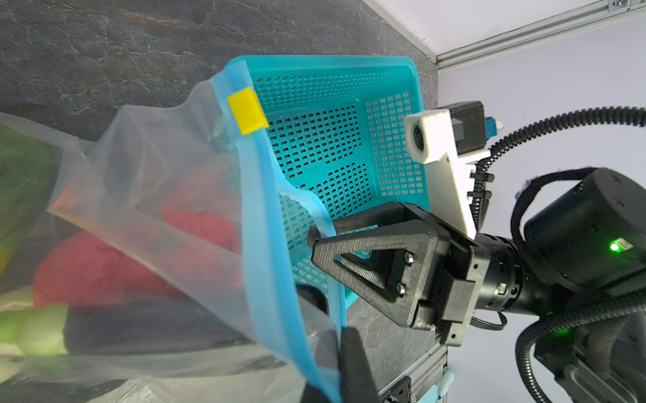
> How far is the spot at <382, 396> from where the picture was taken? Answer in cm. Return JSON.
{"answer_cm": 58.1}
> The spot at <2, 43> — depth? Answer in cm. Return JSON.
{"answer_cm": 21.5}
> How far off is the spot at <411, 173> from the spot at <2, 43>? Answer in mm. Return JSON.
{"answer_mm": 484}
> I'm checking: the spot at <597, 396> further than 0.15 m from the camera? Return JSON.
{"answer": true}
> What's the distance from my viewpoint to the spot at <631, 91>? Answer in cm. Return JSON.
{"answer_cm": 53.0}
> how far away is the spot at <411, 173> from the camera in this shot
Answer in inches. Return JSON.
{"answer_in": 19.2}
